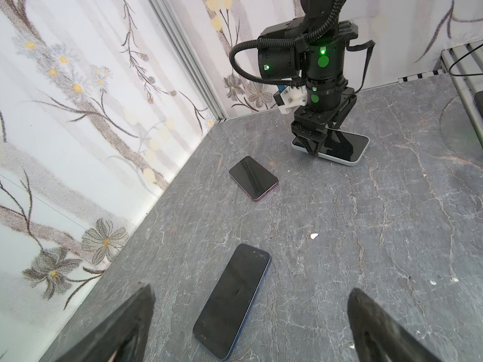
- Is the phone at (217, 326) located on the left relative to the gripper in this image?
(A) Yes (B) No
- (A)
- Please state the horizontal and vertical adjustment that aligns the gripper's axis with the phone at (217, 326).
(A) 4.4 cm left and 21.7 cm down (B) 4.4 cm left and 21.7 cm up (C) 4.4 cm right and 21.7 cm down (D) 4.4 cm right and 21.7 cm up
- (A)
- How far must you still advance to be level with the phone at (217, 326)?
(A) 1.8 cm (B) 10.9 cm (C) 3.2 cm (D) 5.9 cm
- (B)
